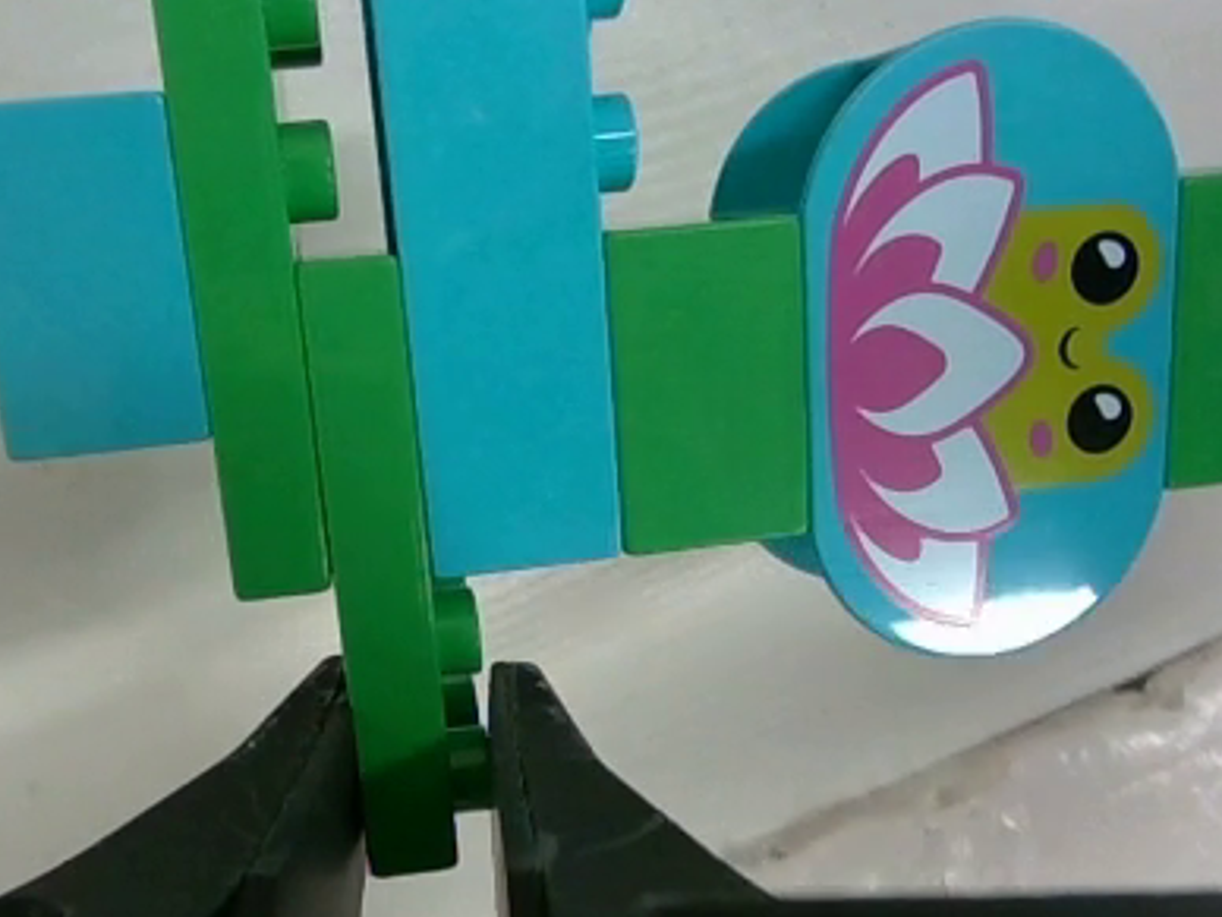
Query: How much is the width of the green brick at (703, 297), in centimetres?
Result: 1.9 cm
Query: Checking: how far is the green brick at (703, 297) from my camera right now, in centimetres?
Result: 11.7 cm
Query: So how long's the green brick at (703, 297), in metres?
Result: 0.031 m
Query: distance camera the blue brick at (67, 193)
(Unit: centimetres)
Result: 10.9 cm
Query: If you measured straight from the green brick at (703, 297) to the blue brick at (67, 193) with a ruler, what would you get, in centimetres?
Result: 5.9 cm
